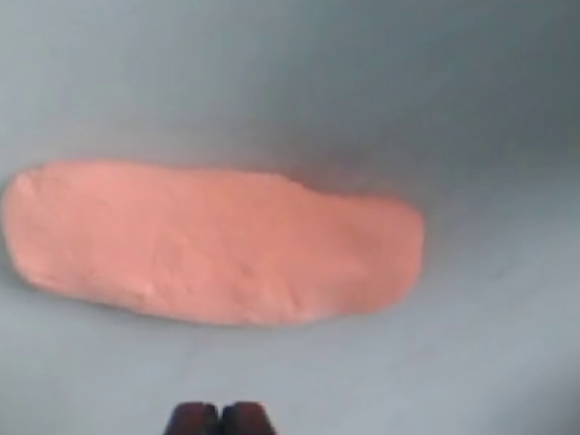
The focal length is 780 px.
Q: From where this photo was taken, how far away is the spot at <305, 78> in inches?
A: 5.8
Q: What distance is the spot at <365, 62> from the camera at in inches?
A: 5.8
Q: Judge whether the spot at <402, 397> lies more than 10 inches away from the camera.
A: No
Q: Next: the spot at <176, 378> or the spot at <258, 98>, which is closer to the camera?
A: spot at <258, 98>
